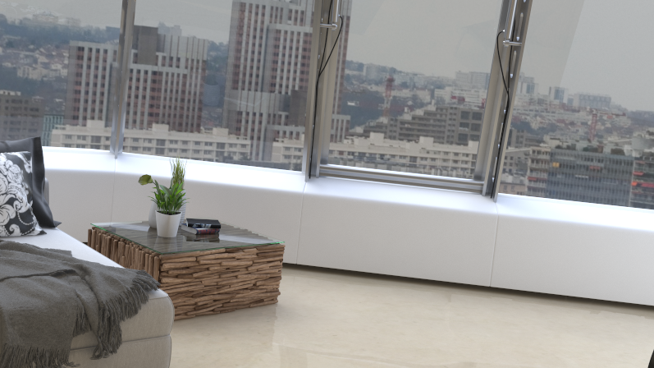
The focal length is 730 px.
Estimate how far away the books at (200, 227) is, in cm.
492.2
